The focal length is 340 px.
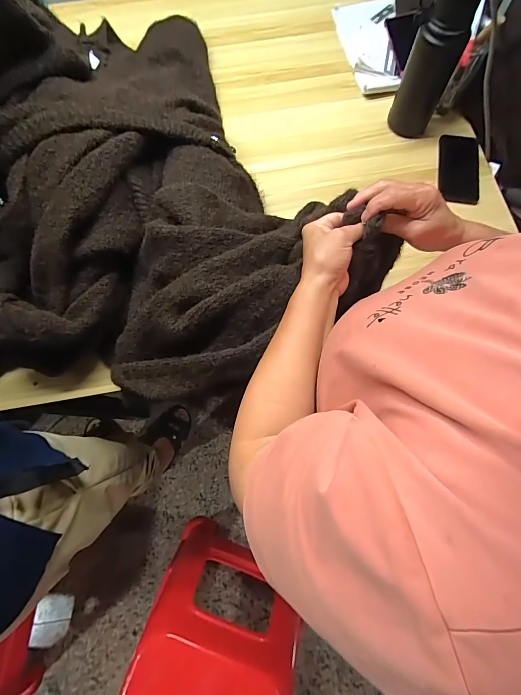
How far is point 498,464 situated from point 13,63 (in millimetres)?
728

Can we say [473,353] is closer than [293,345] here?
Yes

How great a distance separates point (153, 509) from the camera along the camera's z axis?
47.23 inches

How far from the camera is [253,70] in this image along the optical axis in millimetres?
739

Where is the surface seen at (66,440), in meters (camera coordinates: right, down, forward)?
(-0.319, 0.149, 0.590)

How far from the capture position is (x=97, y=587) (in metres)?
1.156

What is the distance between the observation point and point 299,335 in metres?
0.337

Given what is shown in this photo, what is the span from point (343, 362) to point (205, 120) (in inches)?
20.72

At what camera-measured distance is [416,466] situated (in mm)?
158

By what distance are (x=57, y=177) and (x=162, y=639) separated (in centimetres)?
82.2

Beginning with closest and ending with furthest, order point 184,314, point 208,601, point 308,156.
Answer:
point 184,314 < point 308,156 < point 208,601

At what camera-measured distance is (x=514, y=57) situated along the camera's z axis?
0.605 m

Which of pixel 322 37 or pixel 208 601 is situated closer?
pixel 322 37

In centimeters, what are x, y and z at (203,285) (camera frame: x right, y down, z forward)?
(-7.5, -8.4, 45.1)

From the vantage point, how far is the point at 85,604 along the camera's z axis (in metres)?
1.146

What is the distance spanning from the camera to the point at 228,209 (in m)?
0.494

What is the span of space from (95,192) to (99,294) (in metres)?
0.141

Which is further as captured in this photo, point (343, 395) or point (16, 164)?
point (16, 164)

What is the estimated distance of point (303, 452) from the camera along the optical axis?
0.223m

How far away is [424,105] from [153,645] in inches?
45.47

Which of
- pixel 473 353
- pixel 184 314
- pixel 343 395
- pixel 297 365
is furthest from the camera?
pixel 184 314

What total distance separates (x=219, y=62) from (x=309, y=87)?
22.2cm

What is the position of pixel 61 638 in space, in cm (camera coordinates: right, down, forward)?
(-59.2, 85.8, 112.3)
